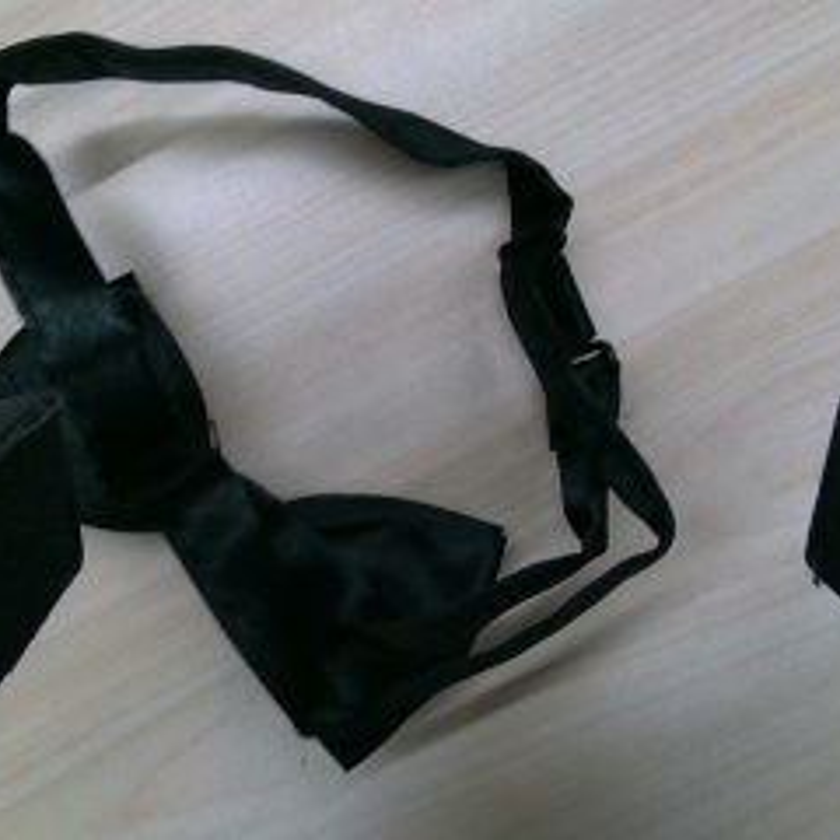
Measure longest side of the black strap near <124, 411>.
[1] 0.032 meters
[2] 0.135 meters
[3] 0.065 meters
[4] 0.278 meters
2
If I'm looking through this camera, how far away is the black strap near <124, 411>?
[1] 0.173 meters
[2] 0.123 meters
2
teleop here, will the black strap near <124, 411> fit between the pads at 0.2 meters open?
[1] No
[2] Yes
2
